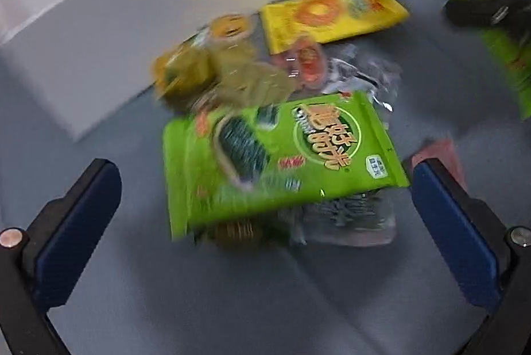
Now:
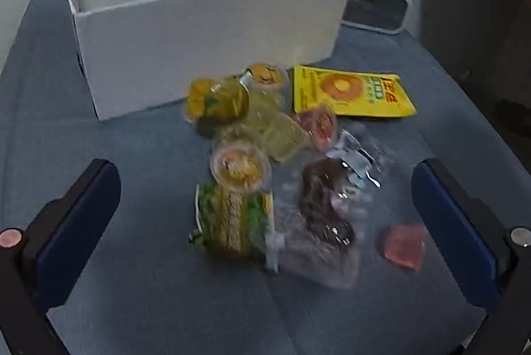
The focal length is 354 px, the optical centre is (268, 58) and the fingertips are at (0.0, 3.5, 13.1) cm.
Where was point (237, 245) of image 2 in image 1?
[249, 230]
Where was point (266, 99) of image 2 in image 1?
[236, 52]
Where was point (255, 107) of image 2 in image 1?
[226, 65]
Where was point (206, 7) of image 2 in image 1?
out of view
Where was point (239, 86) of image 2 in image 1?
[198, 48]
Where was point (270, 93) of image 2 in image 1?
[239, 44]
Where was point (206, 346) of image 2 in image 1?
[248, 349]
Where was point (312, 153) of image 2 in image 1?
[305, 95]
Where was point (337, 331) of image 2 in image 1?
[393, 291]
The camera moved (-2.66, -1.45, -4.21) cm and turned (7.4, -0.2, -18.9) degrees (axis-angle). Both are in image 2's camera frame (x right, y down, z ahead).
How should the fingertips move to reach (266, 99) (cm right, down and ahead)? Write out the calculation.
In image 1: (236, 52)
Lens distortion: small
Corrected for the turn = (236, 52) rotated by (-7.4, 0.2, 18.9) degrees = (233, 87)
Parallax in x = 233 - 266 = -33 px
Pixels from centre = 233 - 268 = -35 px
Depth = (focal length · move right - pixels from centre · move ahead) / parallax = (354 · (-2.66) - (-35) · (-4.21)) / (-33) = (-941.64 - 147.35) / (-33) = -1088.99 / (-33) = 33.0 cm
Right of the camera = (x - centre x) · depth / focal length = (266 - 268) · 33.0 / 354 = -0.2 cm
Down from the camera = (y - centre y) · depth / focal length = (99 - 58) · 33.0 / 354 = 3.8 cm
Offset = (right, down, depth) - fingertips = (-0.2, 3.8, 33.0) - (0.0, 3.5, 13.1) = (-0.2, 0.3, 19.9) cm
Between the fingers? no
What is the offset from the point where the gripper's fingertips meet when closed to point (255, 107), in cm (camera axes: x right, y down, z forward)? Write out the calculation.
In image 1: (226, 65)
Lens distortion: small
Corrected for the turn = (226, 65) rotated by (-7.4, 0.2, 18.9) degrees = (219, 96)
Parallax in x = 219 - 255 = -36 px
Pixels from centre = 219 - 268 = -49 px
Depth = (focal length · move right - pixels from centre · move ahead) / parallax = (354 · (-2.66) - (-49) · (-4.21)) / (-36) = (-941.64 - 206.29) / (-36) = -1147.93 / (-36) = 31.9 cm
Right of the camera = (x - centre x) · depth / focal length = (255 - 268) · 31.9 / 354 = -1.2 cm
Down from the camera = (y - centre y) · depth / focal length = (107 - 58) · 31.9 / 354 = 4.4 cm
Offset = (right, down, depth) - fingertips = (-1.2, 4.4, 31.9) - (0.0, 3.5, 13.1) = (-1.2, 0.9, 18.8) cm
Between the fingers? no
